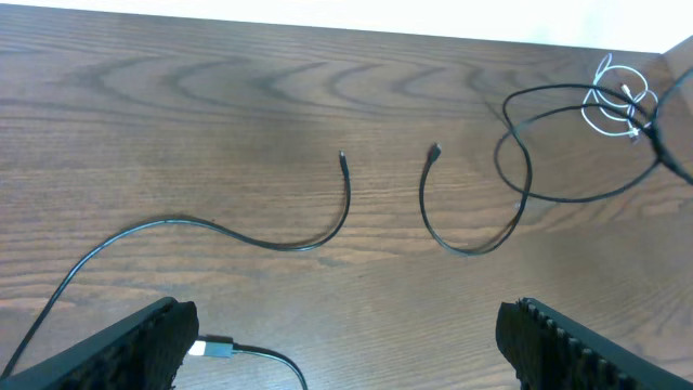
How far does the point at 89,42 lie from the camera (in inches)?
16.29

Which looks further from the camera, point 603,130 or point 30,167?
point 603,130

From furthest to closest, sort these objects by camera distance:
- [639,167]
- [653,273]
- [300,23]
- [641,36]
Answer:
[641,36]
[639,167]
[653,273]
[300,23]

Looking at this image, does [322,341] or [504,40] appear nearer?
[322,341]

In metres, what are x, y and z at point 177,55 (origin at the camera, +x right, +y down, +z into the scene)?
(-0.217, -0.176, 0.441)

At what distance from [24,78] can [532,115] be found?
2.300 feet

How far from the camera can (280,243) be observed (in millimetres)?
406

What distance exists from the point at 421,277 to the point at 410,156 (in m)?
0.168

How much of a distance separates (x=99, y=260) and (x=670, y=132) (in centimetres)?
98.0

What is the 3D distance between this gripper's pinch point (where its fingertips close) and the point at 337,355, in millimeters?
325

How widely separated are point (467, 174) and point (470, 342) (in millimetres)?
229

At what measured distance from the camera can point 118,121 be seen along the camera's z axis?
15.57 inches

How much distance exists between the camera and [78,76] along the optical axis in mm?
398

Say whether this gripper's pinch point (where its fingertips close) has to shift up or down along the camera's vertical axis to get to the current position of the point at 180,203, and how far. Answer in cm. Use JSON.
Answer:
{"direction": "up", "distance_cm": 2.5}

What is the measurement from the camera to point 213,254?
38.2cm

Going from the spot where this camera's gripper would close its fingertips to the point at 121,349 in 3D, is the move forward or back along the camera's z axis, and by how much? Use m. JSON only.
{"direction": "back", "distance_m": 0.028}

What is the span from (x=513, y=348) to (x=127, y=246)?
0.384m

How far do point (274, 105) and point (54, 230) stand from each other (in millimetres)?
272

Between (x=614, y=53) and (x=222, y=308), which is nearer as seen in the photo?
(x=222, y=308)

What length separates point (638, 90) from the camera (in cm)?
71.3

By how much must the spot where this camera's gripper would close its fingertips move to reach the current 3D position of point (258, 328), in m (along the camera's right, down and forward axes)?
(-0.095, 0.108, 0.277)

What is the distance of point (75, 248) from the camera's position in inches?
13.61

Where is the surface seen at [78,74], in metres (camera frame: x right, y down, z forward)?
(-0.310, -0.139, 0.399)

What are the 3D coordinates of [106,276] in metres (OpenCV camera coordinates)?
(-0.241, 0.081, 0.346)

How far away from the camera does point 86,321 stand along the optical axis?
13.01 inches

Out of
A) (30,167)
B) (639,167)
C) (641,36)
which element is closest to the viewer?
(30,167)

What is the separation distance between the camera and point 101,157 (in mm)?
379
